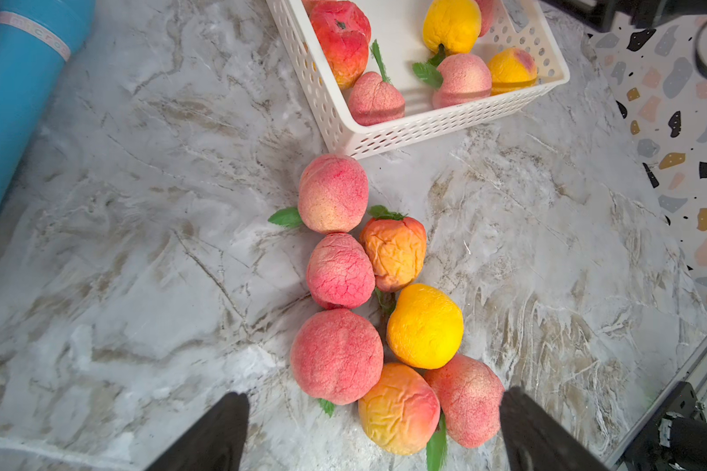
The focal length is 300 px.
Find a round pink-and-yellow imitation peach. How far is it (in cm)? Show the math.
Position in the image: (337, 355)
Edges: (294, 341), (381, 369)
Span in the image = sqrt((381 - 294)^2 + (369 - 341)^2) = 91 px
True span ≈ 6.9 cm
Distance = focal length * true span / span in the image = 300 * 6.9 / 91 = 22.7 cm
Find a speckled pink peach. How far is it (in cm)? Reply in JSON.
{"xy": [464, 400], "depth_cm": 24.5}
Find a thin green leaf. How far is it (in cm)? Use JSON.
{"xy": [437, 448], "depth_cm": 25.4}
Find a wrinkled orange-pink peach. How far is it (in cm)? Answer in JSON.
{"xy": [397, 408], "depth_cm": 23.0}
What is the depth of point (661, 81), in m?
0.56
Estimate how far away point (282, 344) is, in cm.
26.3
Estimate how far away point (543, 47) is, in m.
0.39
